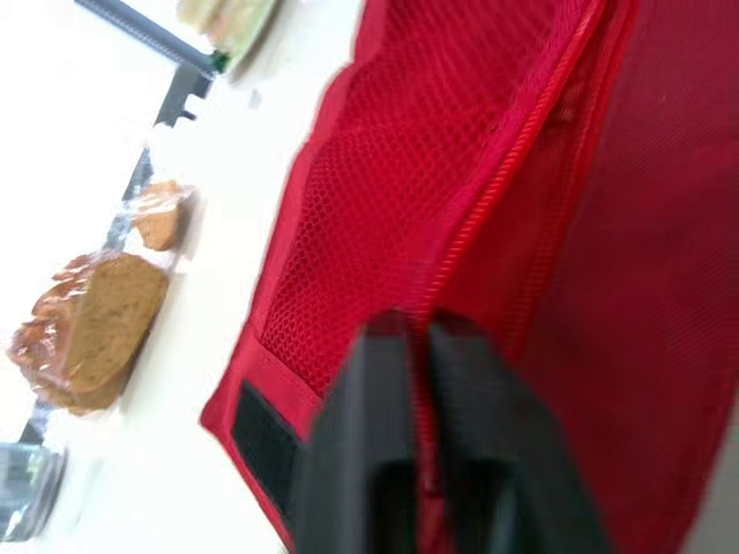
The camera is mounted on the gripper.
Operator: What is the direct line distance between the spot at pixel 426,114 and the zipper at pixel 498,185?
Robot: Approx. 54 millimetres.
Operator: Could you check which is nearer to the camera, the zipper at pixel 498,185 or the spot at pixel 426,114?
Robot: The zipper at pixel 498,185.
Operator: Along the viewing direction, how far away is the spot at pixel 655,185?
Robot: Approx. 109 millimetres.
